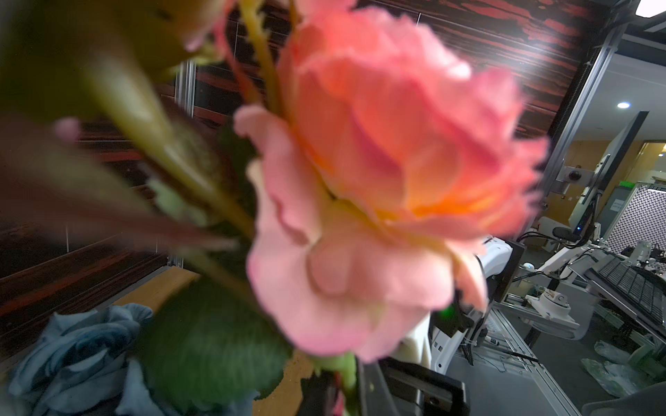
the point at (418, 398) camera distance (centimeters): 6.2
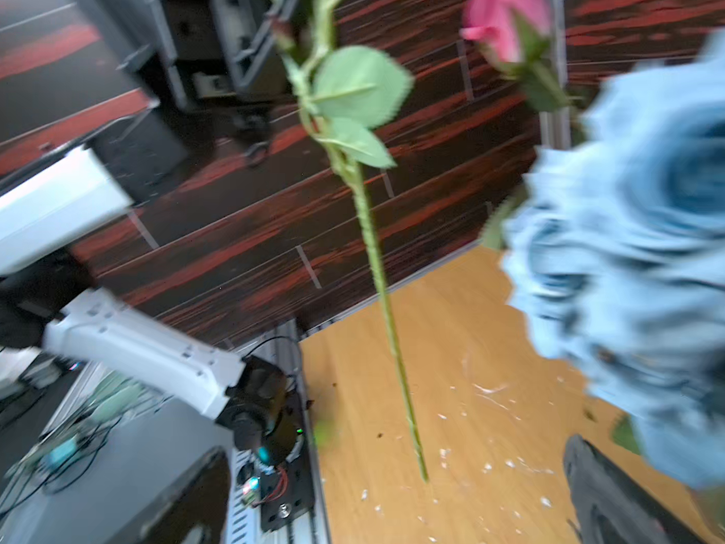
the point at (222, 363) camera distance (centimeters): 45.1
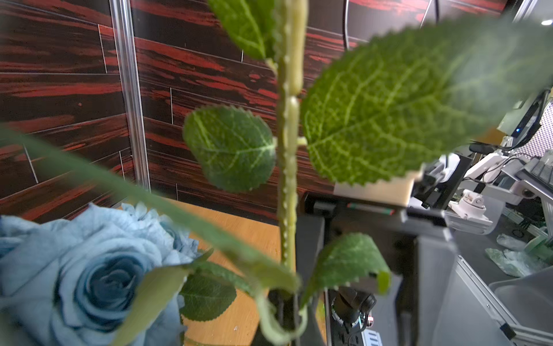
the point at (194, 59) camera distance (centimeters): 57.5
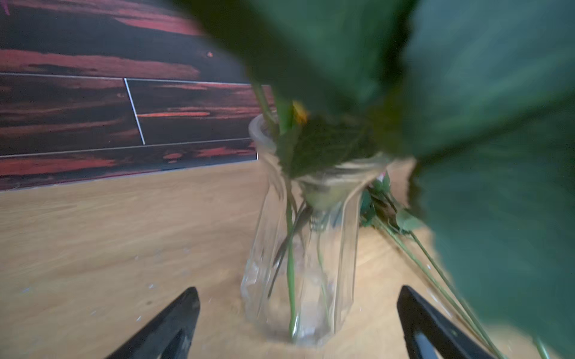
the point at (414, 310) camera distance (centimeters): 8.2
